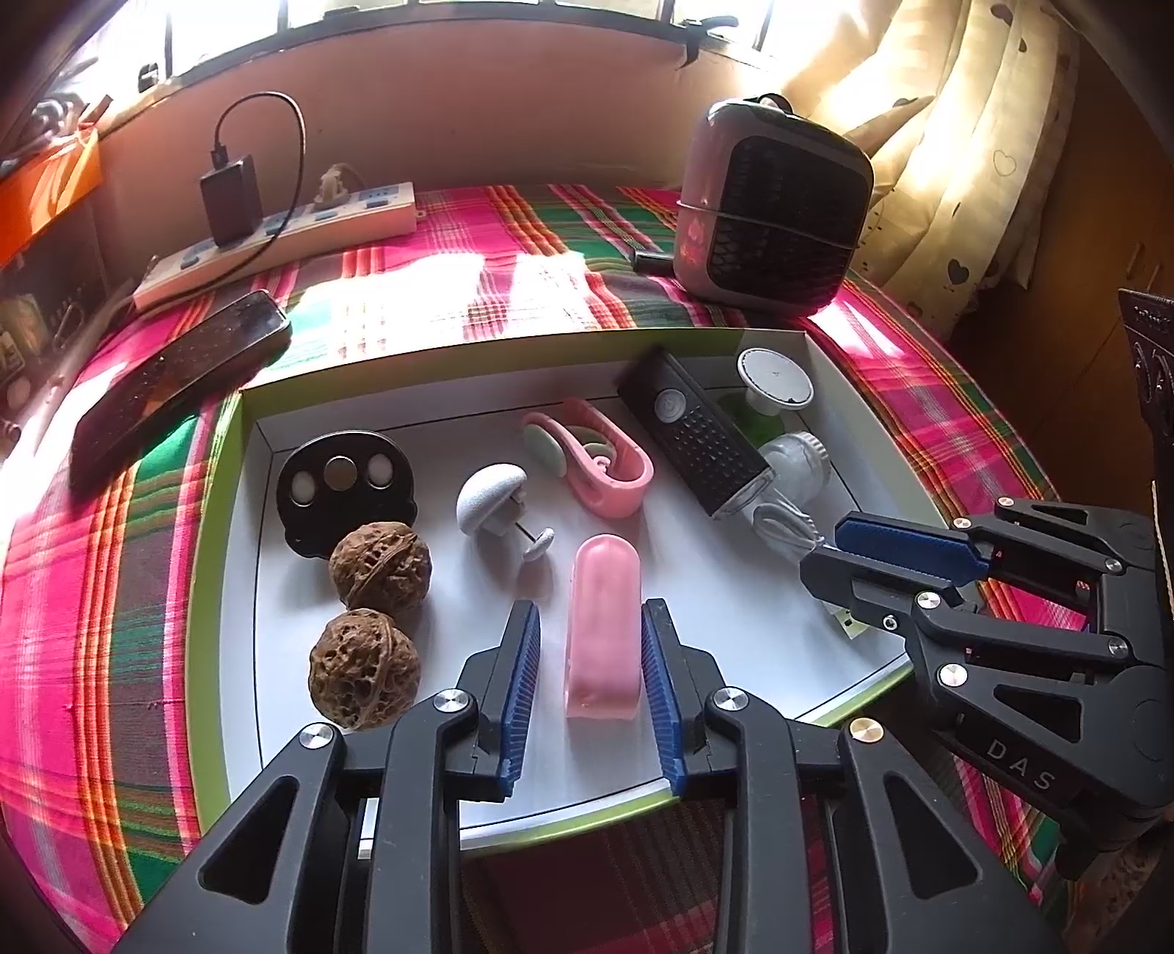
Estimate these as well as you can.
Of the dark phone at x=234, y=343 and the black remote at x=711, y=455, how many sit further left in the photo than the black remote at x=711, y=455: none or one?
one
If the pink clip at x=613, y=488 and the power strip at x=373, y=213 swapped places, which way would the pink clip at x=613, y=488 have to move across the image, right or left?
left
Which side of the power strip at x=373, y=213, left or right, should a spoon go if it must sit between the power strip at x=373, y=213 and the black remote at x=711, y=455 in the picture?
right
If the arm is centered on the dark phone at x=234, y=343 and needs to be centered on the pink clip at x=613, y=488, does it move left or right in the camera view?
right
